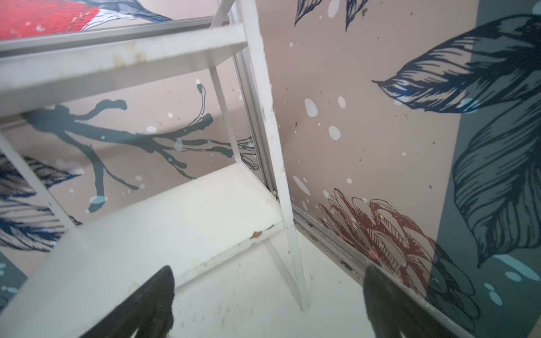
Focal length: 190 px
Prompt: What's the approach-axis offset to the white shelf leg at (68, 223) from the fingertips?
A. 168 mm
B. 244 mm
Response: A

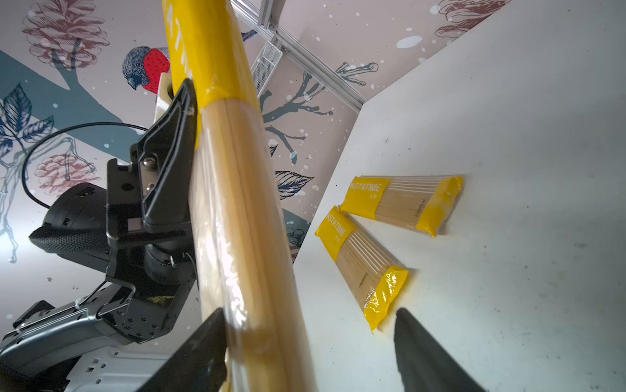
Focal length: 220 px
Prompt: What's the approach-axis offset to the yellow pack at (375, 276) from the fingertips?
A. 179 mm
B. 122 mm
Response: A

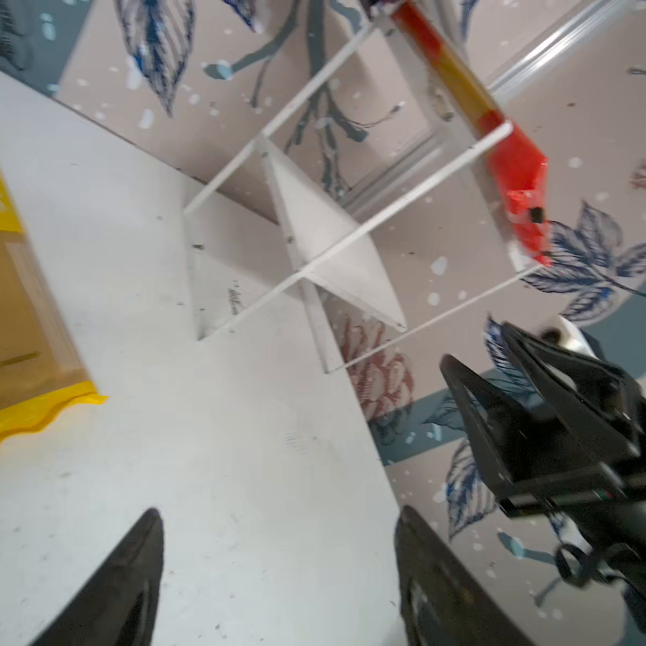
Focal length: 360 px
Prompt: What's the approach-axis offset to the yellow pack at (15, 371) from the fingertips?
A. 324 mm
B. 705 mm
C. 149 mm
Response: C

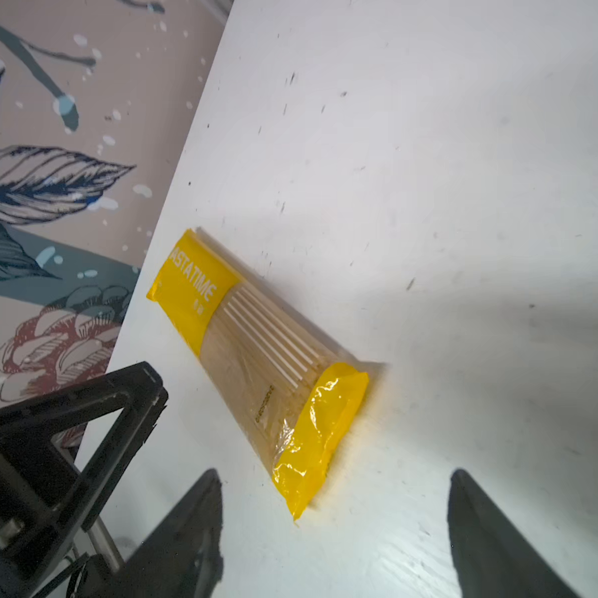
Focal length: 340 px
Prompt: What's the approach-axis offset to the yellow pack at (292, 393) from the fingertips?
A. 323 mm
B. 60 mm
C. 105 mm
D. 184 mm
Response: C

